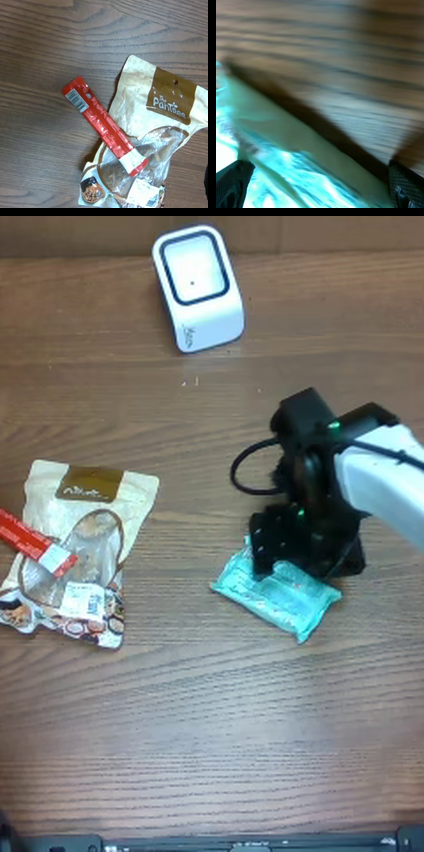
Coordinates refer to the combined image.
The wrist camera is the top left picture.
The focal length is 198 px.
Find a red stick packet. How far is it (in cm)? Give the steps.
Location: (102, 126)
Edge pixels: (69, 82), (140, 171)
Apparent size = sqrt((140 - 69)**2 + (171 - 82)**2) = 114 px
Actual size ~ 16.0 cm
Depth = focal length * actual size / apparent size = 198 * 16.0 / 114 = 27.8 cm
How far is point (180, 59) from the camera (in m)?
0.282
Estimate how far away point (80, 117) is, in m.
0.286
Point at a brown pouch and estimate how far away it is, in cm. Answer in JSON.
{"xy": [169, 111], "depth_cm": 26.9}
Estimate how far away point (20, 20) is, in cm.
24.7
